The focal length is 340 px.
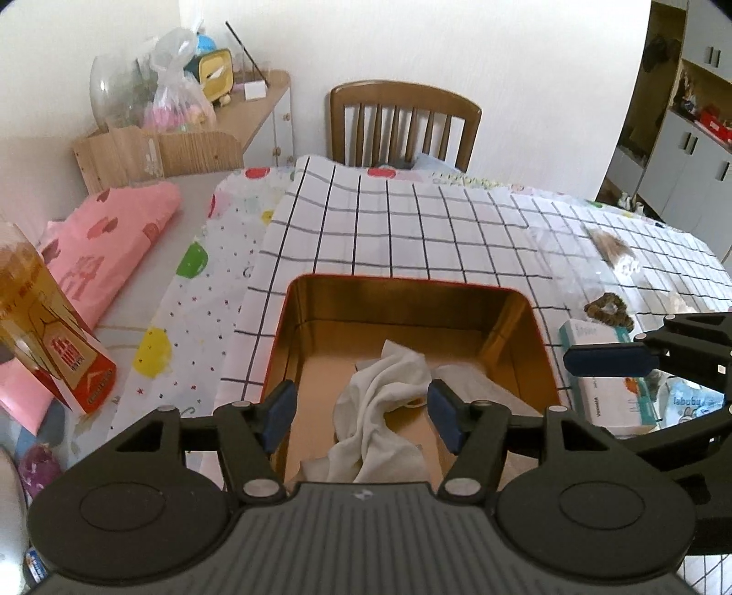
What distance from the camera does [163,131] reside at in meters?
0.436

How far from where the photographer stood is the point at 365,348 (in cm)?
27.8

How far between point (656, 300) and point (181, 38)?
29.20 inches

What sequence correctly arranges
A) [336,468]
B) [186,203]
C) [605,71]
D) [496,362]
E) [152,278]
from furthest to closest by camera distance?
[605,71]
[186,203]
[152,278]
[496,362]
[336,468]

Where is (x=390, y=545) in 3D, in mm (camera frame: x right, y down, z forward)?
(4, 38, 44)

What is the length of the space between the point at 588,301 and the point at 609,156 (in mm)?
1220

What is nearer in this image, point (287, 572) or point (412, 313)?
point (287, 572)

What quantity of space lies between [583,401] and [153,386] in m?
0.353

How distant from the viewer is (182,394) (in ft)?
0.783

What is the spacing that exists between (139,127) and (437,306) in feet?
1.691

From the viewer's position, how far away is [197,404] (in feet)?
0.768

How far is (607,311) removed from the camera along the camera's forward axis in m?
0.307

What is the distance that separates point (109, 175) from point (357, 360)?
0.545m

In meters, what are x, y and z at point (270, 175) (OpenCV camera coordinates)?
(-0.135, -0.189, 0.463)

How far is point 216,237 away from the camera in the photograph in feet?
1.204

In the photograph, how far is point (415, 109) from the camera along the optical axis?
89.4 centimetres

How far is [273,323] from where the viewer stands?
0.287m

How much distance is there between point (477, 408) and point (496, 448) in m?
0.025

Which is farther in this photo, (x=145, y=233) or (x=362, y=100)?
(x=362, y=100)

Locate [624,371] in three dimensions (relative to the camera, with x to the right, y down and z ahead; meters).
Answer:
(0.132, 0.034, 0.133)

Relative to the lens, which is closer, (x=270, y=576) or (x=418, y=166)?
(x=270, y=576)

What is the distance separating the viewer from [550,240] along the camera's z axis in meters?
0.397

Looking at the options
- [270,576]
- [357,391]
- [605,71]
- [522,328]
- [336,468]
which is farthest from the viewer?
[605,71]
